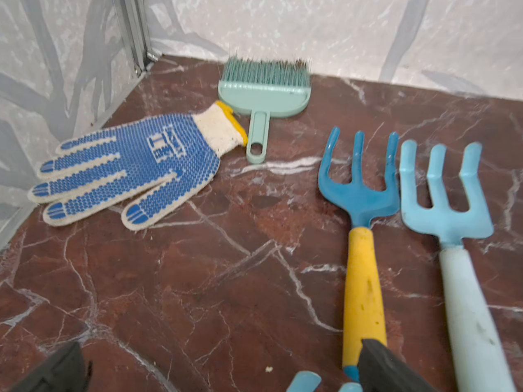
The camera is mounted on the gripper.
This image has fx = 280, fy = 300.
lateral and vertical fingertip move to the light-blue hand rake at <486, 388> - right by 147 millimeters, then down by 69 millimeters
fingertips to the light-blue hand rake at <486, 388> along approach axis - 29 millimeters
